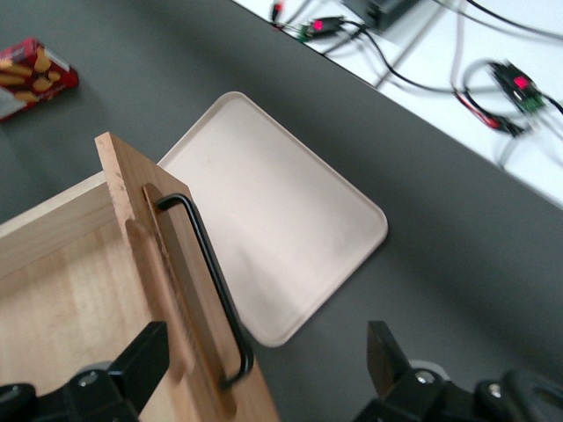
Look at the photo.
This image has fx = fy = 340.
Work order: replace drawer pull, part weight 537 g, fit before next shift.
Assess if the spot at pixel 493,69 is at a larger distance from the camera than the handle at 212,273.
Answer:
yes
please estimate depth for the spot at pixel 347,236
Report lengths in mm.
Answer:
523 mm
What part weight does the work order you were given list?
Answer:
537 g
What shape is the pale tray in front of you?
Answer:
A rectangle with rounded corners
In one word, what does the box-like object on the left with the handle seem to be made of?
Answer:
Wood
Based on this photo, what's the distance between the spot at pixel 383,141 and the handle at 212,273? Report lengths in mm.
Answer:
405 mm
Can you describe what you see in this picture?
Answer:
A wooden box or drawer with a black handle sits next to a pale tray on a grey surface, with a red snack packet and some wired electronics farther back and black gripper parts at the bottom edge.
